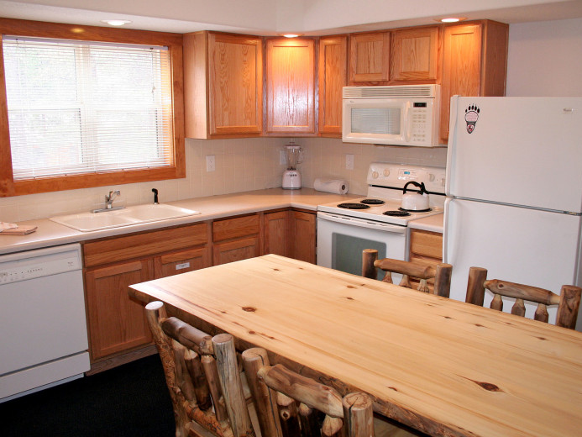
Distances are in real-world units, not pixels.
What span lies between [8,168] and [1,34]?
77 cm

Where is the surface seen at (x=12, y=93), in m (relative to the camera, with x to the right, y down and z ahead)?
(-1.67, -0.75, 3.51)

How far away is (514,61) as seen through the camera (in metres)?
3.70

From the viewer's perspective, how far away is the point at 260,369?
137 centimetres

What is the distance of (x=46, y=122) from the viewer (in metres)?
3.67

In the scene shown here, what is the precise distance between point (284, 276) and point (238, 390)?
35.7 inches

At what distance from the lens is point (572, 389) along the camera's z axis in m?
1.46

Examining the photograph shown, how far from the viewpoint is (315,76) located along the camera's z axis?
4335 mm

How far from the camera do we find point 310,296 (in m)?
2.14

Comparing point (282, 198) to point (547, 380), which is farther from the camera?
point (282, 198)

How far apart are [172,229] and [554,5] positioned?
2501 millimetres

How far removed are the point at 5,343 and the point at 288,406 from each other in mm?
2278

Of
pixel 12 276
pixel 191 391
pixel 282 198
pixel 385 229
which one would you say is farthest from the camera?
pixel 282 198

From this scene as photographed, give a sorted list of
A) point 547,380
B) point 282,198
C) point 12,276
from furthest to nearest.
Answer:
1. point 282,198
2. point 12,276
3. point 547,380

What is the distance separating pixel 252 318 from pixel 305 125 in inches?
108

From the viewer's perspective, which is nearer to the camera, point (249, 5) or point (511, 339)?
point (511, 339)

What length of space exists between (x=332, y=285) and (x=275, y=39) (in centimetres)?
260

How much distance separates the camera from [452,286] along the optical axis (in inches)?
131

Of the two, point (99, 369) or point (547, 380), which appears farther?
point (99, 369)

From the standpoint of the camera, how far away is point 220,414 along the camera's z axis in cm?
166

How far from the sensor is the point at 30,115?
360 centimetres

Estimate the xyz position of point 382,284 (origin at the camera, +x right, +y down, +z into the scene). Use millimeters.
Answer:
(362, 261, 2308)

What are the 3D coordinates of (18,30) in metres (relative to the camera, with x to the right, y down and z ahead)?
(-1.60, -1.10, 3.44)
